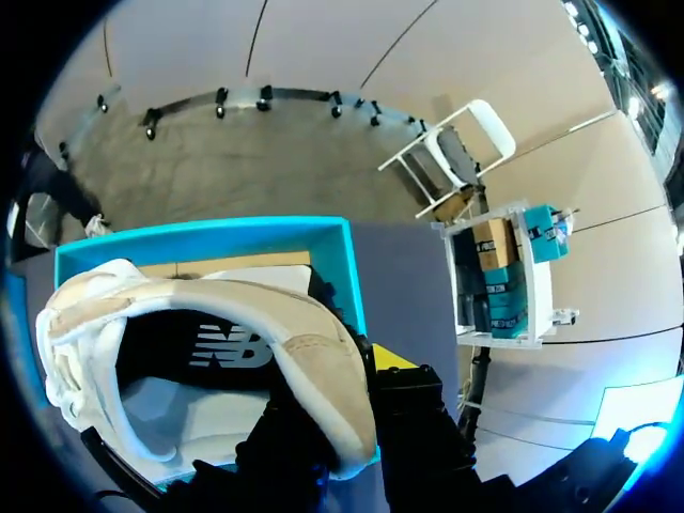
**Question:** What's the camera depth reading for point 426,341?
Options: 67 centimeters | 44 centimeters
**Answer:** 44 centimeters

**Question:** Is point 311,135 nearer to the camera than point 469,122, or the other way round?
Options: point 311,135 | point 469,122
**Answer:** point 311,135

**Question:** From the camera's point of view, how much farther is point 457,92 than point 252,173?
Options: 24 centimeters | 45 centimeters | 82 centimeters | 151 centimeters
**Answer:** 24 centimeters

